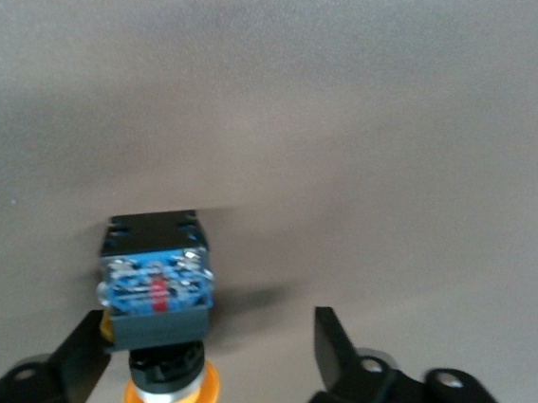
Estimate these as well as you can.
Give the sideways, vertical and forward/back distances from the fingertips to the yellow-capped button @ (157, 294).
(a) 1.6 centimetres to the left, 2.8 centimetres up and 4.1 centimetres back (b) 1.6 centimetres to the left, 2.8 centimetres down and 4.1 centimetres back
a
